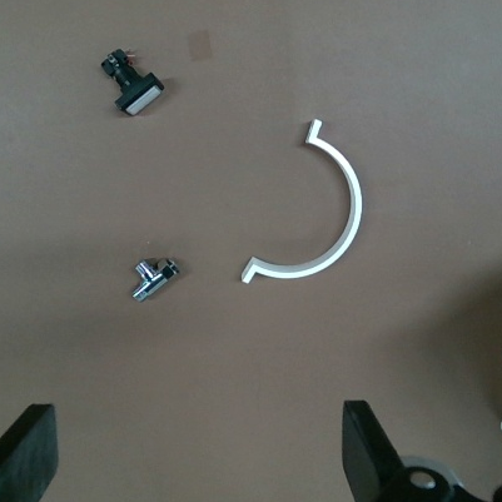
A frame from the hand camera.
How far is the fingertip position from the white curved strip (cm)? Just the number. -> 38.0
